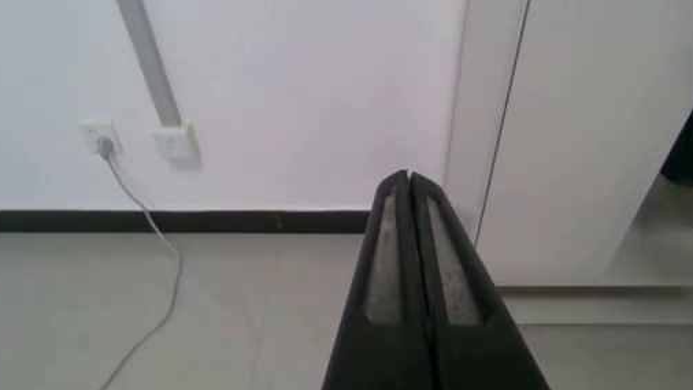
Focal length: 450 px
What's the as-the-crow-flies distance from the spot at pixel [180, 197] to the grey floor seen at [210, 366]?

39.4 cm

What's the as-the-crow-flies distance from the spot at pixel [563, 78] to the spot at pixel [147, 196]?

89.9 cm

What's the as-the-crow-flies distance from the spot at pixel [585, 301] to the spot at pixel [0, 110]?

126.1 cm

What's the as-the-crow-flies distance from the spot at pixel [406, 47] to the spot at pixel [670, 11]?

42.5 cm

How far is the spot at pixel [180, 197] from me, looking through this camera?

105.5 cm

Of the spot at pixel [670, 11] and the grey floor seen at [210, 366], which sits deeper in the scene?

the grey floor seen at [210, 366]

Say the depth of the spot at pixel [147, 196].

105.4 cm

How far back from the lens is the spot at pixel [406, 47]?

82.6 cm

